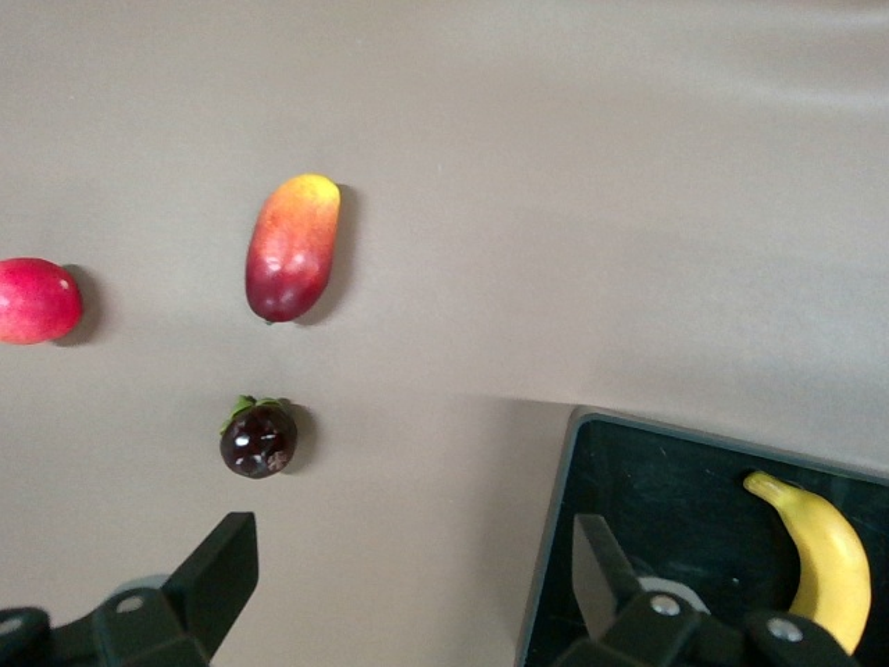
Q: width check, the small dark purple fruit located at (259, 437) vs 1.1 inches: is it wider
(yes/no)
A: yes
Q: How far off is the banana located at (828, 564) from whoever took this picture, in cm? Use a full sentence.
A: The depth of the banana located at (828, 564) is 37.4 centimetres.
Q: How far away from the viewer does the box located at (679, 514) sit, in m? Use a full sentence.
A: From where the picture was taken, the box located at (679, 514) is about 0.422 metres away.
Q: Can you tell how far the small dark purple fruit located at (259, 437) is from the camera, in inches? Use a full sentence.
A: The camera sees the small dark purple fruit located at (259, 437) at a depth of 16.5 inches.
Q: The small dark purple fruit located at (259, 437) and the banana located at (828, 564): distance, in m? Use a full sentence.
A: Measured in 3D, the distance from the small dark purple fruit located at (259, 437) to the banana located at (828, 564) is 0.425 metres.
